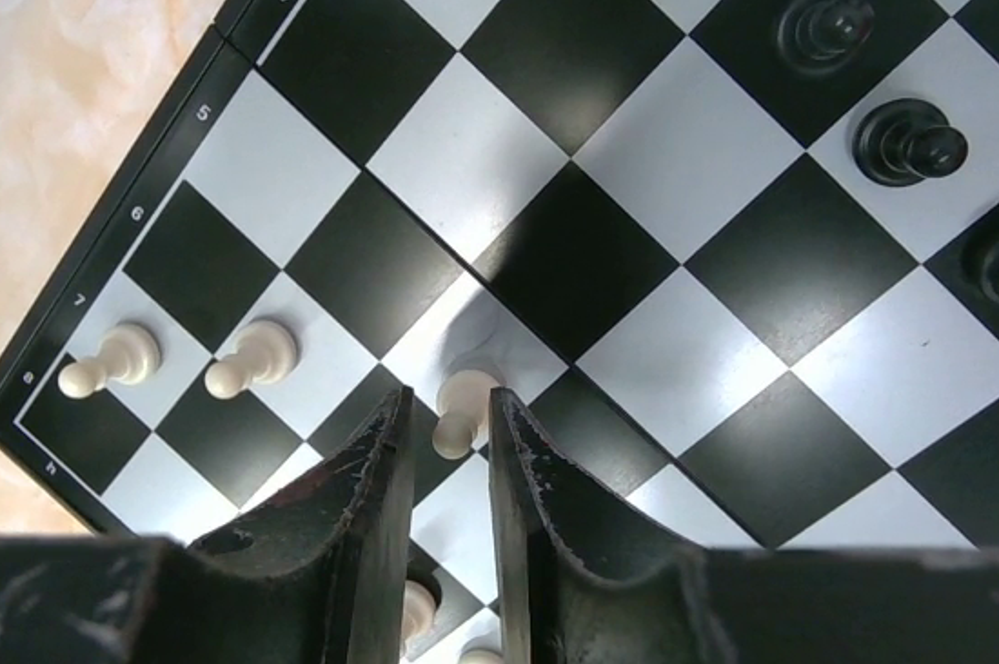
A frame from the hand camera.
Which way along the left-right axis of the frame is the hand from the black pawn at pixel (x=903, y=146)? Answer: left
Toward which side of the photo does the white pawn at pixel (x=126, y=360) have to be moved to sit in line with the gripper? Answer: right
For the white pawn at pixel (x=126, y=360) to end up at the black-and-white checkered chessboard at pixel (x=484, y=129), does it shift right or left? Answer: right
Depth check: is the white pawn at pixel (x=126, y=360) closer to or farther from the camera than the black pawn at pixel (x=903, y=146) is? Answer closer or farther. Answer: farther
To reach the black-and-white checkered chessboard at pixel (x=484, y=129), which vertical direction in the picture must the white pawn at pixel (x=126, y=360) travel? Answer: up
